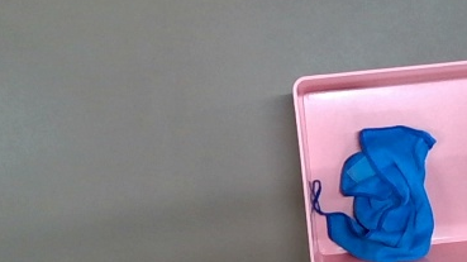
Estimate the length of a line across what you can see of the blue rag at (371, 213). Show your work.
True size ≈ 16.8 cm
Opposite edges: (371, 261), (373, 128)
Size in pixels = √((373 − 371)² + (261 − 128)²) = 133 px
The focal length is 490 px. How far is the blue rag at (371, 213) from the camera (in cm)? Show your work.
Distance from the camera = focal length × true size / size in pixels = 490 × 16.8 / 133 = 61.9 cm
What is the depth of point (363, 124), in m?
0.64
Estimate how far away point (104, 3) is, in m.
0.62
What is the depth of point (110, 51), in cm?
62.5
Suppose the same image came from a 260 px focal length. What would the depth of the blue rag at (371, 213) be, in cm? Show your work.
Distance from the camera = focal length × true size / size in pixels = 260 × 16.8 / 133 = 32.8 cm
